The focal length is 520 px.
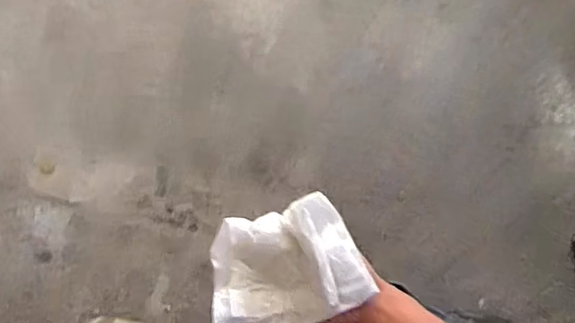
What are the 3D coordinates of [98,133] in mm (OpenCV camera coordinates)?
(-369, -54, 1025)

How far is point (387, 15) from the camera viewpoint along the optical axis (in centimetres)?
114.5

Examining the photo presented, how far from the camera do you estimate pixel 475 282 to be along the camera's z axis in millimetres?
1118

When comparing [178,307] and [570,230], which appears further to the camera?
[570,230]

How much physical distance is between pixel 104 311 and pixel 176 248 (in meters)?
0.17

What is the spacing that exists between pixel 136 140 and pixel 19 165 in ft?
0.72

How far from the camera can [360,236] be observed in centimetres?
109.9

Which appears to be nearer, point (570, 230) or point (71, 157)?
point (71, 157)

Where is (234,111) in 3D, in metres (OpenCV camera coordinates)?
(-0.109, -0.103, 1.072)

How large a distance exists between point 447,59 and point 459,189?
285 mm

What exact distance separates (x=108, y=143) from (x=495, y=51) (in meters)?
0.85

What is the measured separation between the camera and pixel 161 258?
1.03 meters

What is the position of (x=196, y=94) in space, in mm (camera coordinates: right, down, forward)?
(-182, -136, 1055)

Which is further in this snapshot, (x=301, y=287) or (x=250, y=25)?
(x=250, y=25)

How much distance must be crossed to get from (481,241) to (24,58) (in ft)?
3.34

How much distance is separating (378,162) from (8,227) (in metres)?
0.74

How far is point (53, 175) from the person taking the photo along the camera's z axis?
1.00 metres

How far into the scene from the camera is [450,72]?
3.710 feet

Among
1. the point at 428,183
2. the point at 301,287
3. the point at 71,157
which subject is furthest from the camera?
the point at 428,183

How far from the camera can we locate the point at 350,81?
1133 mm

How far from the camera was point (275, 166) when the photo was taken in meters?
1.08

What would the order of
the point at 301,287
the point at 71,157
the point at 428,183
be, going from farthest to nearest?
the point at 428,183 → the point at 71,157 → the point at 301,287

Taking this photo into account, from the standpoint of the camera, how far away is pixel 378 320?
51.1 centimetres
